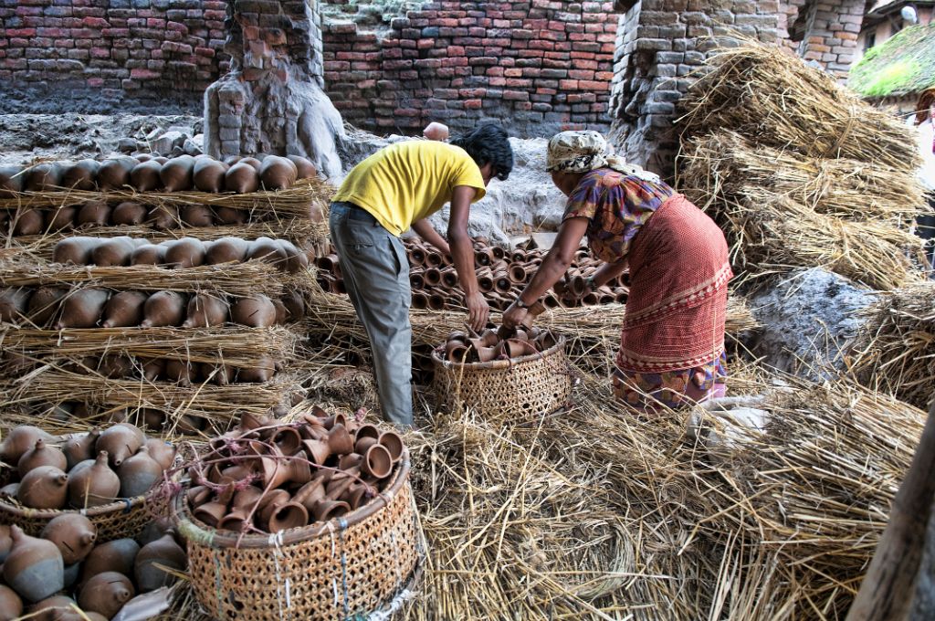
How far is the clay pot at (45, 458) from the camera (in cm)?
208.8
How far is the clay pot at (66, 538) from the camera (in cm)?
184.7
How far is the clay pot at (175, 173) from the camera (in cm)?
369.1
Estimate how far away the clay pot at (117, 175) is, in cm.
367.8
